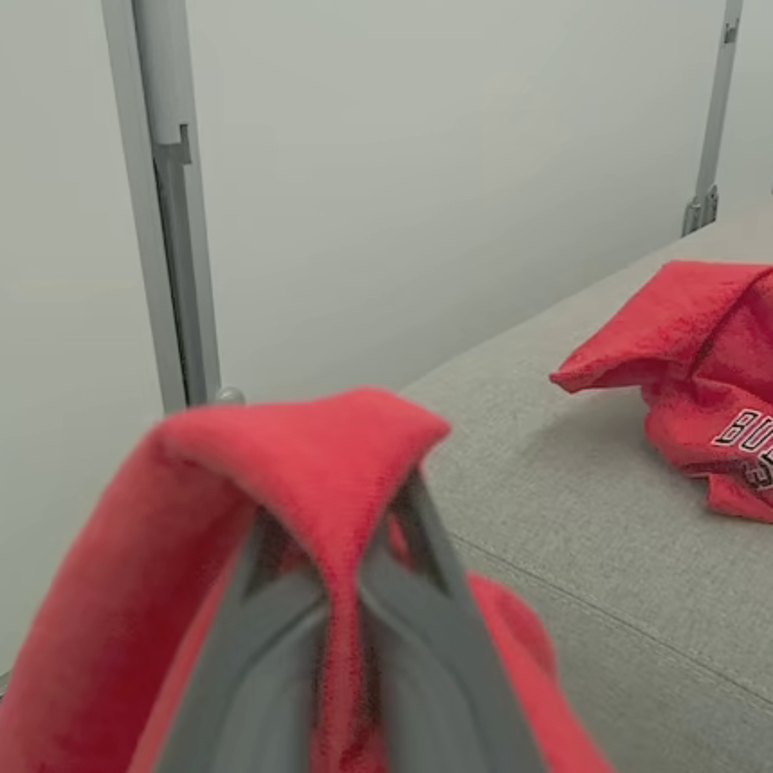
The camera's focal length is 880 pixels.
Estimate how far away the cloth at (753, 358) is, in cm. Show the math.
Physical size ~ 13.4 cm
Edge pixels: (747, 516), (758, 265)
Size in the image = sqrt((758 - 747)**2 + (516 - 265)**2) = 251 px
Distance = focal length * physical size / size in the image = 880 * 13.4 / 251 = 47.0 cm
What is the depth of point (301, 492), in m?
0.080
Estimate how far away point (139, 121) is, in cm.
70.1
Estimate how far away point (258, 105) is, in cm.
77.9
